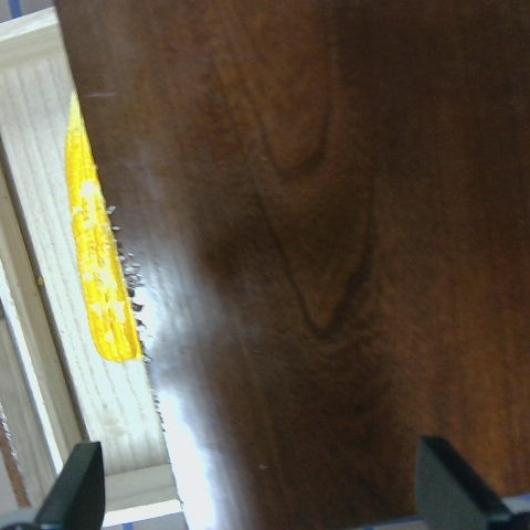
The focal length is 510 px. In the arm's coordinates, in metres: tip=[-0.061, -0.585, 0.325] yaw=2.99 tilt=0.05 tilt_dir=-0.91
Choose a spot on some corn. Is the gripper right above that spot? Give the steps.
Corn: at (110, 319)
Spot straight below the gripper: (248, 352)
Gap right in the picture ≈ -0.086 m
Gap up in the picture ≈ 0.013 m
Picture right, in the arm's axes = (cos(yaw), sin(yaw)) = (cos(2.99), sin(2.99)) = (-0.989, 0.151)
Picture up, in the arm's axes = (-sin(yaw), cos(yaw)) = (-0.151, -0.989)
Move = gap right * picture right + gap up * picture up = -0.086 * (-0.989, 0.151) + 0.013 * (-0.151, -0.989) = (0.083, -0.026) m
New position = tip + move = (-0.061, -0.585) + (0.083, -0.026) = (0.022, -0.611) m
Length of the move = sqrt(0.083^2 + (-0.026)^2) = 0.087 m
Lined up (within 0.02 m)? 0.087 >= 0.02, so no
